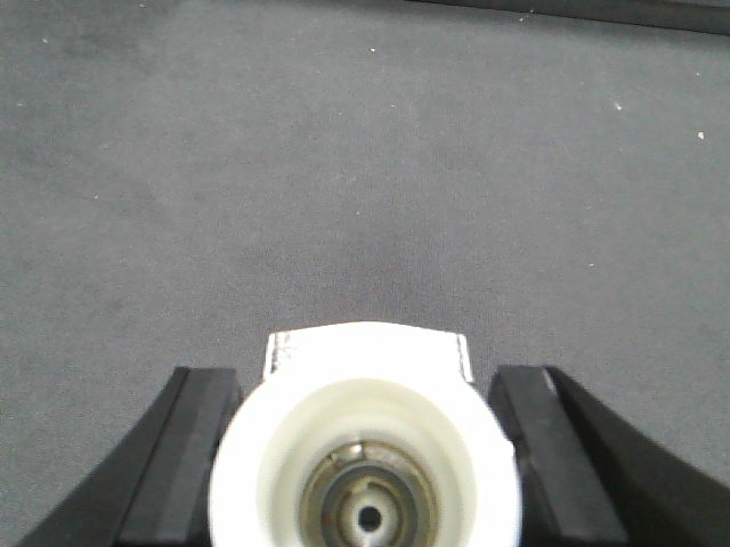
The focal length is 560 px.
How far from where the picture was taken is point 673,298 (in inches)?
21.33

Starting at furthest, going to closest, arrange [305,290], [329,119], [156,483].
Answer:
[329,119], [305,290], [156,483]

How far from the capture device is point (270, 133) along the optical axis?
23.25 inches

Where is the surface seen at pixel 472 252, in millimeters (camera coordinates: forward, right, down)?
(561, 108, -3)

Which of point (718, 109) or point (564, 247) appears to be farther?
point (718, 109)

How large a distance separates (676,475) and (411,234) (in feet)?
1.633

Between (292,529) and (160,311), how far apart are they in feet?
1.425

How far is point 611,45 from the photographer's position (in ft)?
2.073

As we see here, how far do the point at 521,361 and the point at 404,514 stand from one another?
1.327ft

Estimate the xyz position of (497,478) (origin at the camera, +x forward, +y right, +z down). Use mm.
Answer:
(83, 19, 33)

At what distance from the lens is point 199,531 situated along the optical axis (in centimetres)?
7.7

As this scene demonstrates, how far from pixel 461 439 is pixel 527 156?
0.594 metres

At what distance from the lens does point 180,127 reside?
0.563 m

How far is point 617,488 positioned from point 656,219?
23.25 inches

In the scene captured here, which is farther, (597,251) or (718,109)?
(718,109)

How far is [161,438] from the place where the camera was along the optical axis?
91 mm

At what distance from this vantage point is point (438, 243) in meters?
0.566

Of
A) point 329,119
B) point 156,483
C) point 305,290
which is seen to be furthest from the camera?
point 329,119

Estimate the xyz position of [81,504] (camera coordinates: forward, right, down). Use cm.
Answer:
(7.7, -3.8, 3.4)

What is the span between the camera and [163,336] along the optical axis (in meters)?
0.484

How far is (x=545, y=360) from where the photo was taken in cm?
49.0

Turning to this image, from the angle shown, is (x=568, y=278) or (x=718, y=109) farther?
(x=718, y=109)

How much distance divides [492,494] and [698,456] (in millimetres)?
455
